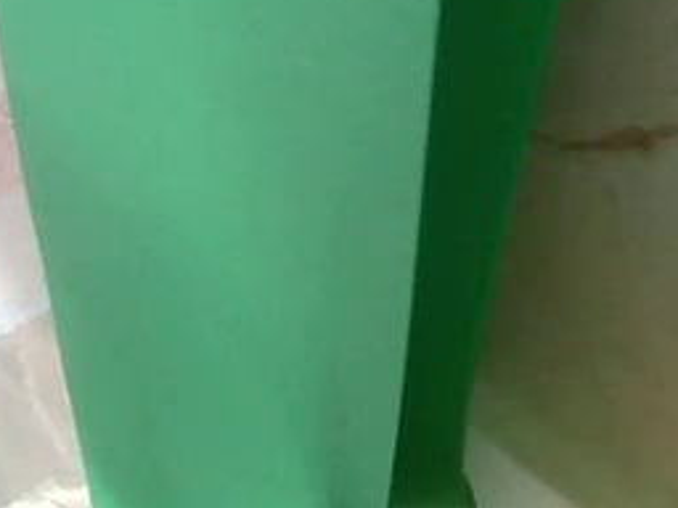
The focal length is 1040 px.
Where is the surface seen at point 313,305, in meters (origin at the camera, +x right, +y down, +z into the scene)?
(-0.002, 0.005, 0.099)

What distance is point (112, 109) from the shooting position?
12.3 centimetres

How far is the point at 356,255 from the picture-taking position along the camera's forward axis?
0.294ft

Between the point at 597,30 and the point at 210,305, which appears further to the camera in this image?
the point at 210,305

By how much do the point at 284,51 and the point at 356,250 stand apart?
18 mm

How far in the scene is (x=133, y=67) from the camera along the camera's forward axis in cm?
11.4

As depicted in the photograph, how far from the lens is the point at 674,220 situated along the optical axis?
0.243 ft

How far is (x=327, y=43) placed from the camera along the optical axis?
8.2 centimetres

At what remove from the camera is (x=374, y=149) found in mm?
82

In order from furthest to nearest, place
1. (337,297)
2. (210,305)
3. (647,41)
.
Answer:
1. (210,305)
2. (337,297)
3. (647,41)

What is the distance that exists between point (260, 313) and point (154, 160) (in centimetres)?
2.3

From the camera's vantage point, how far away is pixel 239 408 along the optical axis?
0.404 ft

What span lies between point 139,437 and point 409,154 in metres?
0.097

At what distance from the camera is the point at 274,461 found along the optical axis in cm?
11.9

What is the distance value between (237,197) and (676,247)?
0.046 m

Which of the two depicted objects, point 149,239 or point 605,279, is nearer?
point 605,279

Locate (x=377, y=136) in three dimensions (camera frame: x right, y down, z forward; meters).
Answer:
(0.003, -0.009, 0.082)

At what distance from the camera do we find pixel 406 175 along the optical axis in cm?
8.0

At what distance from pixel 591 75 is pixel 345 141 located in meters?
0.021

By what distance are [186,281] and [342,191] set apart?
41 millimetres

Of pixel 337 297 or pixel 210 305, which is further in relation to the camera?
pixel 210 305

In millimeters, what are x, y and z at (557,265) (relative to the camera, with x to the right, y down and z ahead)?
(18, 1, 85)

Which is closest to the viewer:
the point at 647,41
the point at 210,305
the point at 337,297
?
the point at 647,41
